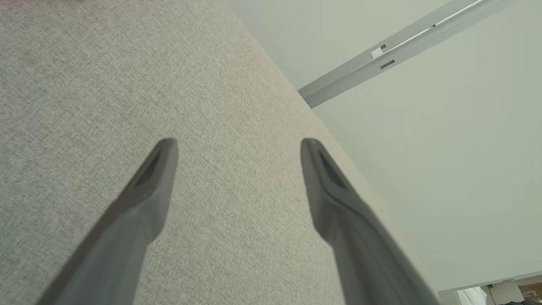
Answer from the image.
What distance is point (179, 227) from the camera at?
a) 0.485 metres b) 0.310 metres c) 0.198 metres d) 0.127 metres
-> c
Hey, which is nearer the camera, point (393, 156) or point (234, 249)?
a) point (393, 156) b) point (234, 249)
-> b
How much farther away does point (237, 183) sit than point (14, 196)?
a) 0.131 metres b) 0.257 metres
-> a
